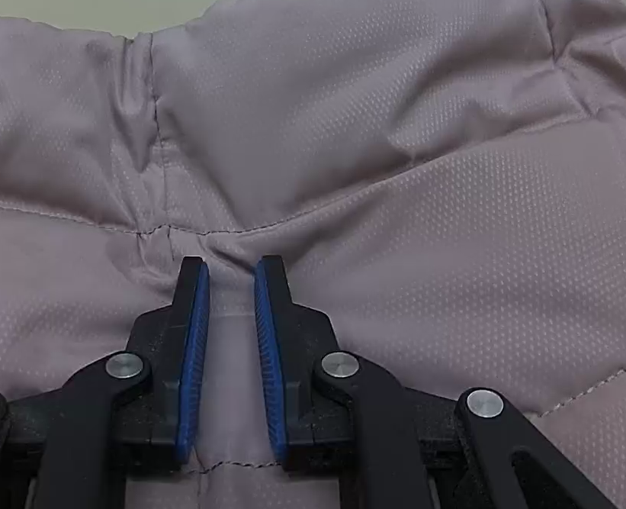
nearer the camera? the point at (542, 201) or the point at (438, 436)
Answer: the point at (438, 436)
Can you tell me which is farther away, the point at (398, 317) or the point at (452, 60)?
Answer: the point at (452, 60)
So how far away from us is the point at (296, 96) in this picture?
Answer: roughly 137 mm
